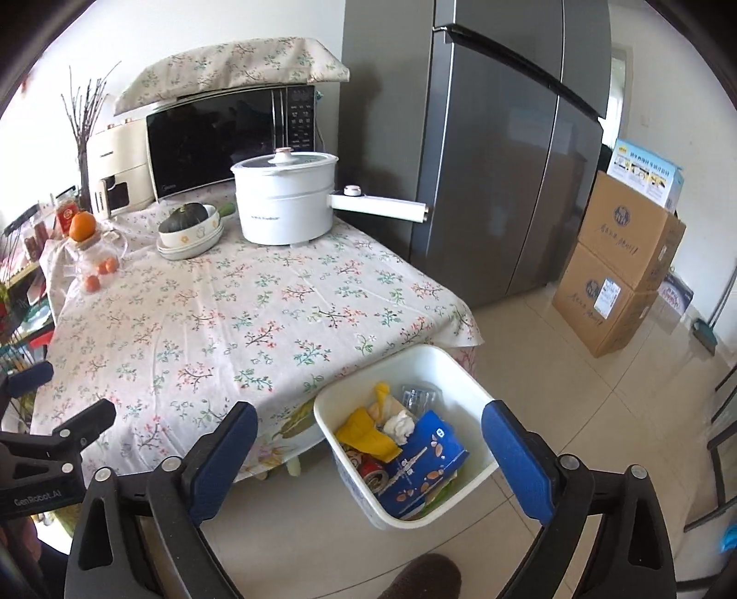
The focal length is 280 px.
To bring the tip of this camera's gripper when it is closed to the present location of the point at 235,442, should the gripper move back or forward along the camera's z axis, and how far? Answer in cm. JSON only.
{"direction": "back", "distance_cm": 4.0}

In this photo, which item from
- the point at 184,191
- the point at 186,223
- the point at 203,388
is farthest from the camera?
the point at 184,191

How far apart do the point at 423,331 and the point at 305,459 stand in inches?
14.51

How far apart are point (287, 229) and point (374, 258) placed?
0.188m

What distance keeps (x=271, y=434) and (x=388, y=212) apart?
0.455 m

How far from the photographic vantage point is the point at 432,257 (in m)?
0.660

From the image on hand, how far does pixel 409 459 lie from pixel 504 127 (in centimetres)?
71.8

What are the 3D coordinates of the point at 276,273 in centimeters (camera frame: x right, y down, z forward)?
(-17.3, -9.4, 49.9)

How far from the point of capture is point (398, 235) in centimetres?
73.4

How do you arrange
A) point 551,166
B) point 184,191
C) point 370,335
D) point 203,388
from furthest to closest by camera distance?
point 551,166, point 184,191, point 370,335, point 203,388

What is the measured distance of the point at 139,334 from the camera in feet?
1.168

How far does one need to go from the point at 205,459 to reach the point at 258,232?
55.4cm

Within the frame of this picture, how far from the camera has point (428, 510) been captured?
0.347 meters

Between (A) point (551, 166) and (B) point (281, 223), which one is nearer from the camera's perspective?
(B) point (281, 223)

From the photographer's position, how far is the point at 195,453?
0.071 m

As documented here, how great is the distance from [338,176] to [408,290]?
2.512 feet

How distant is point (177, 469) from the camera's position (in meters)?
0.062

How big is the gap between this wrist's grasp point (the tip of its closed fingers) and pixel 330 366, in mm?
220

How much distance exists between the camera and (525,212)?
2.345 feet

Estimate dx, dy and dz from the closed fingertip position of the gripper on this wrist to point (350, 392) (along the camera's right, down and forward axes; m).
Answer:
(-0.030, 0.062, 0.272)

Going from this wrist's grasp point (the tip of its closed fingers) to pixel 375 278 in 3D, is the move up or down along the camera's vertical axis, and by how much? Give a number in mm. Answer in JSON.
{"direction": "up", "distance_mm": 117}

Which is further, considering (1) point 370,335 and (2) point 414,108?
(2) point 414,108

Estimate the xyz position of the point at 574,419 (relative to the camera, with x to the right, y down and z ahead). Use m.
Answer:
(0.581, 0.271, 0.622)

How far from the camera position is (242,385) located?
0.309 metres

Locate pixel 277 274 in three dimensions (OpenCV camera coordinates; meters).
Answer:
(-0.170, -0.091, 0.496)

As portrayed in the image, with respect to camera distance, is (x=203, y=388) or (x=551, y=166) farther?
(x=551, y=166)

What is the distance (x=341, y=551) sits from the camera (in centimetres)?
40.3
